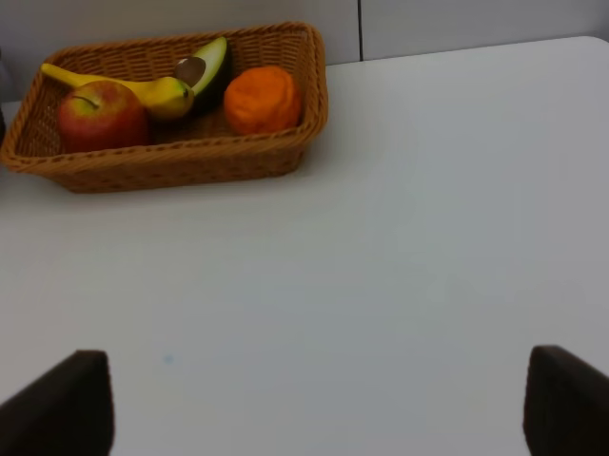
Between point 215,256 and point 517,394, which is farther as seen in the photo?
point 215,256

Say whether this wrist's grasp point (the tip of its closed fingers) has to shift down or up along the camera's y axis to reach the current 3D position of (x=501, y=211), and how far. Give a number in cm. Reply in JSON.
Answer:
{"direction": "up", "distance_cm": 4.8}

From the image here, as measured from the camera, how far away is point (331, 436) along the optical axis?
0.37 metres

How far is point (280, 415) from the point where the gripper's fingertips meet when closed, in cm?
28.3

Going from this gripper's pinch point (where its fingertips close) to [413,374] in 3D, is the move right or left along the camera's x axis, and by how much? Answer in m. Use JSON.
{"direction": "right", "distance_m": 0.071}

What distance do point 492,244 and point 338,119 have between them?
8.56 inches

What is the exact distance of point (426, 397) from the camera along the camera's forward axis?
0.38m

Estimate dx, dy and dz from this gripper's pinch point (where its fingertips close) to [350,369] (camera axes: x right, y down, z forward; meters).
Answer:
(0.028, 0.066, 0.284)

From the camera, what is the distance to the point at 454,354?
0.40 m

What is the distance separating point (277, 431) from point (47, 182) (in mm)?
361

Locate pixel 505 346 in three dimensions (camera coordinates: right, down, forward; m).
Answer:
(0.140, 0.080, 0.401)

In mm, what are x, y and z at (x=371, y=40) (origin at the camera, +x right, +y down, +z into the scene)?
(76, -213, 642)

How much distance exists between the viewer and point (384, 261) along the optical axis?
46.4 centimetres

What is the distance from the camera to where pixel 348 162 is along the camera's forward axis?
549 millimetres

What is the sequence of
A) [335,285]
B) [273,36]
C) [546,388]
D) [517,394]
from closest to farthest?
[546,388] < [517,394] < [335,285] < [273,36]

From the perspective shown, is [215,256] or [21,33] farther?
[21,33]

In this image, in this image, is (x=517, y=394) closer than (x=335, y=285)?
Yes

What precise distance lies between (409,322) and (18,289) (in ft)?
1.07

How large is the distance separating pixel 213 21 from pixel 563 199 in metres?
0.39

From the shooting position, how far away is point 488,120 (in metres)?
0.57

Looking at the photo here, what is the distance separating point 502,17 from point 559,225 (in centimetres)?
27.8

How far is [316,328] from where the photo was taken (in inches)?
16.88

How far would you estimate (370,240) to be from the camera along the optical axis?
1.574 feet

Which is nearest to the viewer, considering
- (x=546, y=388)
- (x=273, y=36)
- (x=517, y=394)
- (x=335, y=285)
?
(x=546, y=388)

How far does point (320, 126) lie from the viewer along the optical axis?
0.49 metres

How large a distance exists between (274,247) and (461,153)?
201 millimetres

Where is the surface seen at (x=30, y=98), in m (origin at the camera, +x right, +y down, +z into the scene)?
(-0.263, -0.129, 0.560)
